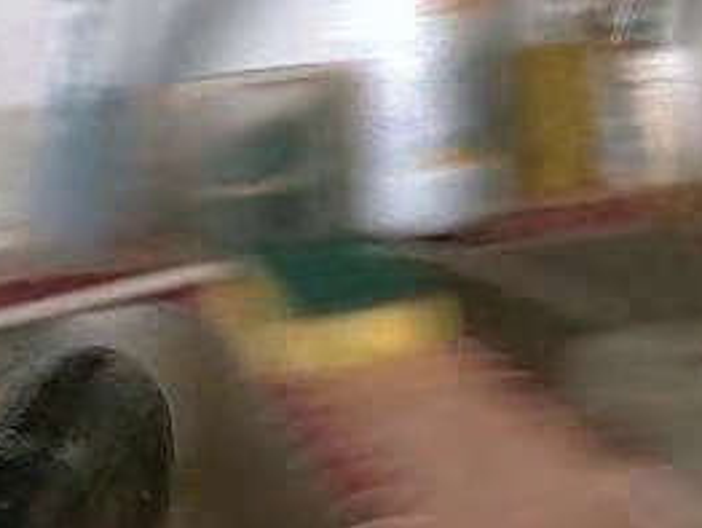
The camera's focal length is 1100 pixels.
Q1. What is the depth value of pixel column 470, row 424? (in centimetres)
A1. ~36.8 cm

Q2. Report the depth value at pixel column 534, row 481. (in centimetres)
A2. ~32.9 cm

Q3. Which lies at a shorter distance from the camera: pixel column 54, row 81 or pixel column 349, row 432?
A3. pixel column 349, row 432

Q4. distance camera pixel column 156, row 167
(in centimetres)
A4. ~51.9 cm

